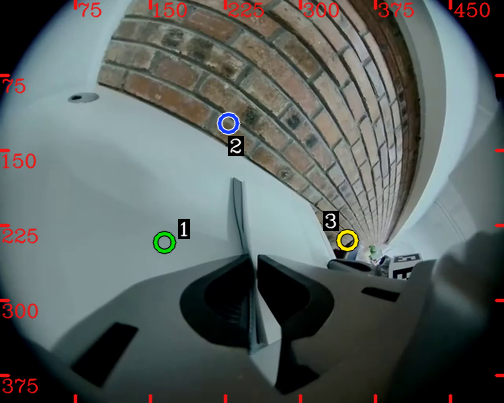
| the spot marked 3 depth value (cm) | 101.0 |
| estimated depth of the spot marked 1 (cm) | 7.7 |
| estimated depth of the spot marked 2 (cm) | 24.1 |
